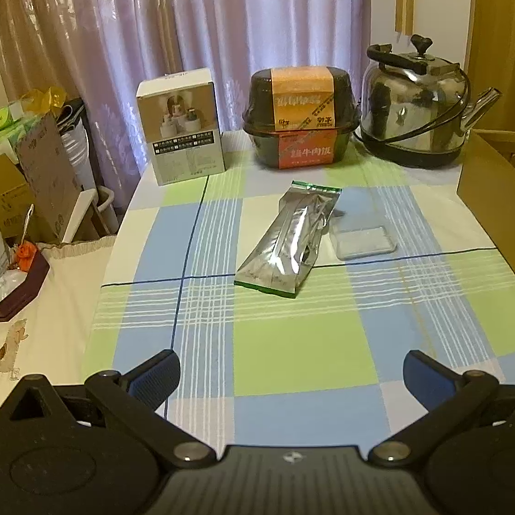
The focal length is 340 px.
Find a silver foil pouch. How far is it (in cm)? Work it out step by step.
Position in the image: (287, 243)
Edge pixels: (270, 226), (317, 253)
Span in pixels = √((317 - 270)² + (253 - 226)²) = 54 px
Physical span ≈ 7.0 cm
Depth = focal length × physical span / span in pixels = 340 × 7.0 / 54 = 44.1 cm
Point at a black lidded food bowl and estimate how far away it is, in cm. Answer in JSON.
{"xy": [301, 116], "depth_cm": 52.8}
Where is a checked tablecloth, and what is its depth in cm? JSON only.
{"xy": [299, 344], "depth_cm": 37.0}
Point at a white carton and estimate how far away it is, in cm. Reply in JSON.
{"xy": [182, 126], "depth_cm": 53.0}
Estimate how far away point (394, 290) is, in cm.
41.8
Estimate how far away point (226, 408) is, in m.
0.318
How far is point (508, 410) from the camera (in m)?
0.076
